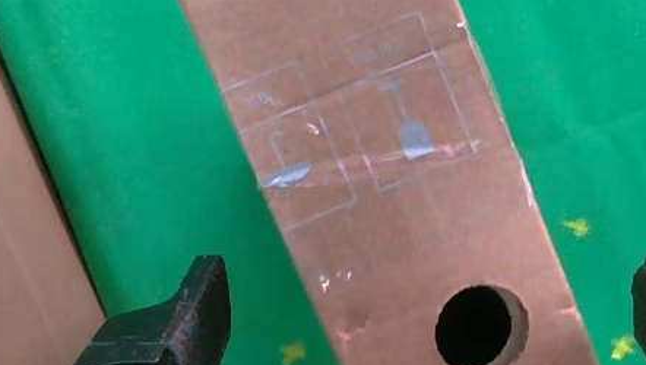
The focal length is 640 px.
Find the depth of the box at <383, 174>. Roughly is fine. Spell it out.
Fourteen centimetres.

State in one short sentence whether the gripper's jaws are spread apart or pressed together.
The gripper's jaws are spread apart.

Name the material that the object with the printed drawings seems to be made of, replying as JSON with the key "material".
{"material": "cardboard"}

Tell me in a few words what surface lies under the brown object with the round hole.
a green cloth-like surface

